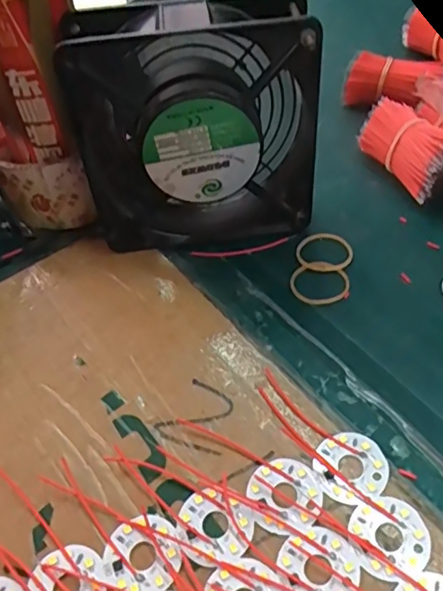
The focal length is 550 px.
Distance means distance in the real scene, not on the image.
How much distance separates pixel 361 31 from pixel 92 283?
384 millimetres

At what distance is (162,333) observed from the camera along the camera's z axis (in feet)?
0.939

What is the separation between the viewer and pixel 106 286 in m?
0.305

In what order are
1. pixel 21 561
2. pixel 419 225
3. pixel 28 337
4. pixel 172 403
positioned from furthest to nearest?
pixel 419 225, pixel 28 337, pixel 172 403, pixel 21 561

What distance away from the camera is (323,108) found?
0.408 meters

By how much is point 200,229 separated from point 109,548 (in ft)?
0.586

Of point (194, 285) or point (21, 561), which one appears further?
point (194, 285)

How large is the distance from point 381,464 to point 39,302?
7.79 inches

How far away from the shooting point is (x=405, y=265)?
0.306m

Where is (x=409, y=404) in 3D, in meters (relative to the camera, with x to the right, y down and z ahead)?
(0.088, 0.050, 0.251)

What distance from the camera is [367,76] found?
379mm

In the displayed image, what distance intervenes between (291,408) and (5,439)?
133mm

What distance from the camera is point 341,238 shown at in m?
0.318

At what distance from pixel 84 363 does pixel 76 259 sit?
7.6 centimetres

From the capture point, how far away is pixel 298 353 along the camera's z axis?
27.5 cm

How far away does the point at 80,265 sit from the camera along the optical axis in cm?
32.1

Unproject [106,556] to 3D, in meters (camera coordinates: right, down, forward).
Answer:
(-0.046, 0.104, 0.218)

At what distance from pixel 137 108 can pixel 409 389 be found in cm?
19.1

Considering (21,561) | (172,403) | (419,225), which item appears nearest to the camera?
(21,561)

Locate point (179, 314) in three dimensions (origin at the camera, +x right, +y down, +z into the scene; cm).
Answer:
(-2.3, 1.0, 29.4)

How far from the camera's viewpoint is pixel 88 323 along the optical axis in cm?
29.1

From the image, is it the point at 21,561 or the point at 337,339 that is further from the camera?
the point at 337,339

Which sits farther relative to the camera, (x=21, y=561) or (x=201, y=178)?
(x=201, y=178)
